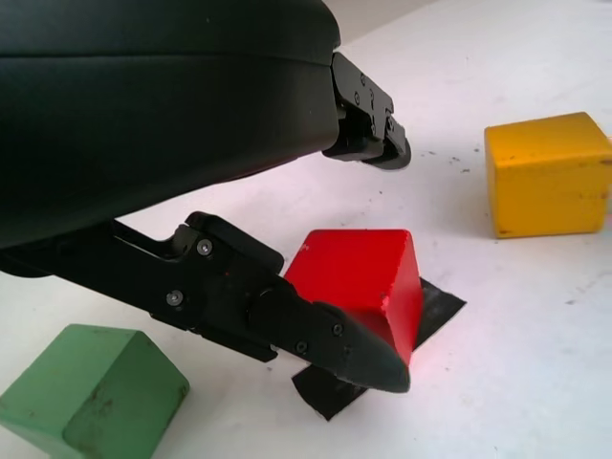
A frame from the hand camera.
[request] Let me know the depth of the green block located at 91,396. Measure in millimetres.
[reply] About 132 mm.
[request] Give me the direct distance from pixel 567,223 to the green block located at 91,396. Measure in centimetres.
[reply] About 21.7 cm.
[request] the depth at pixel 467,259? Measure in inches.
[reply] About 7.7 in.
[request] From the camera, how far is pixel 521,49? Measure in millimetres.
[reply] About 338 mm.
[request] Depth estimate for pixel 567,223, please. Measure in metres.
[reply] About 0.179 m.
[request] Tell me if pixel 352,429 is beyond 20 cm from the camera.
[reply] No.
